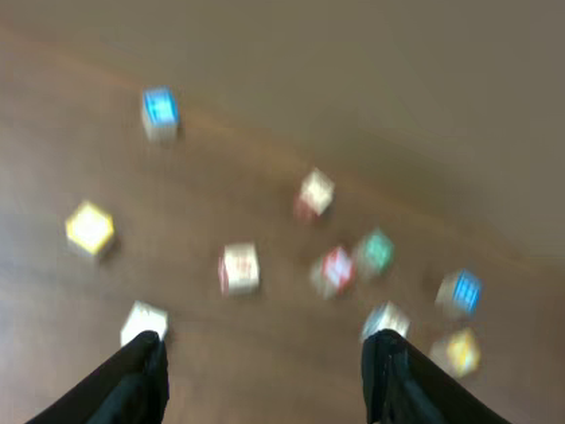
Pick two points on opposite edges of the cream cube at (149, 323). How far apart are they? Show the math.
Actual span ~ 3.4 cm
Edge pixels: (125, 323), (167, 323)
Apparent span = 167 - 125 = 42 px
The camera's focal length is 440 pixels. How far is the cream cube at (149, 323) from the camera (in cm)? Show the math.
Depth = focal length * actual span / apparent span = 440 * 3.4 / 42 = 35.6 cm
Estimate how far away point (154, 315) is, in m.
0.399
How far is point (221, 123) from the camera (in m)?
0.527
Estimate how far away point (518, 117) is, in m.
0.414
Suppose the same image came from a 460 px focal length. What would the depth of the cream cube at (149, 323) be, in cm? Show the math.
Depth = focal length * actual span / apparent span = 460 * 3.4 / 42 = 37.2 cm
